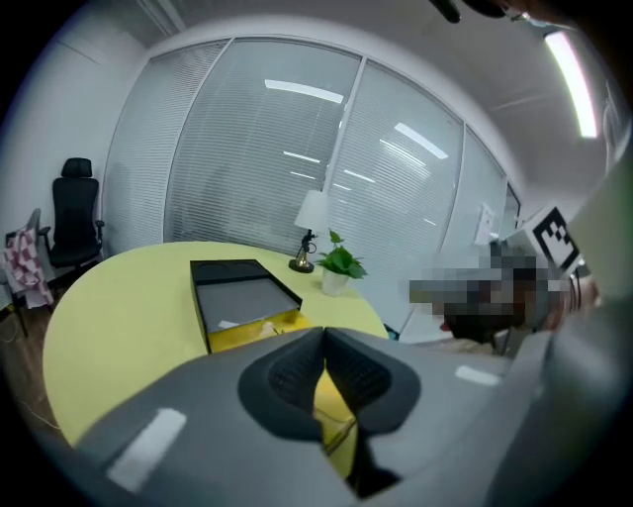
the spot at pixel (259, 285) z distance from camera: 36.3 centimeters
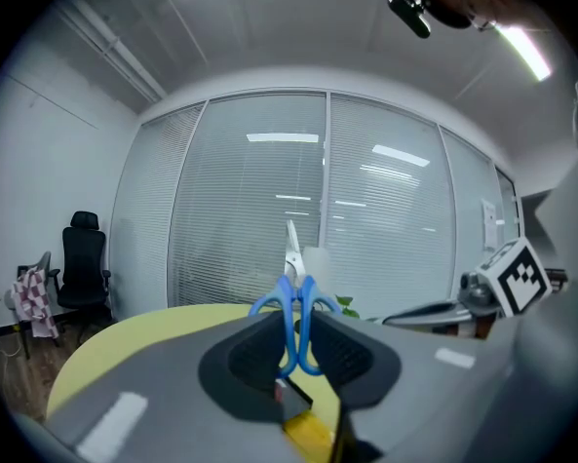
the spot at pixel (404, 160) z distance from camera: 87.0 centimeters
